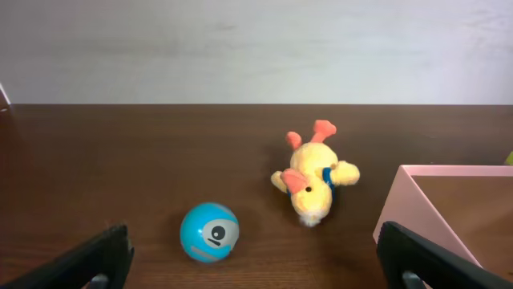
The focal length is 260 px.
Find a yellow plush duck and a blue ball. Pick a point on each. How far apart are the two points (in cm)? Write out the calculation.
Yellow plush duck: pixel (317, 172), depth: about 32.7 cm
Blue ball: pixel (209, 229), depth: about 24.0 cm
Difference across the image: about 12.7 cm
Depth difference = 32.7 - 24.0 = 8.7 cm
Distance = sqrt(difference across the image^2 + depth difference^2) = sqrt(12.7^2 + 8.7^2) = 15.4 cm
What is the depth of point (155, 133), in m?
0.492
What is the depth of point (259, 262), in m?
0.271
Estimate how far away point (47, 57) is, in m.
0.545
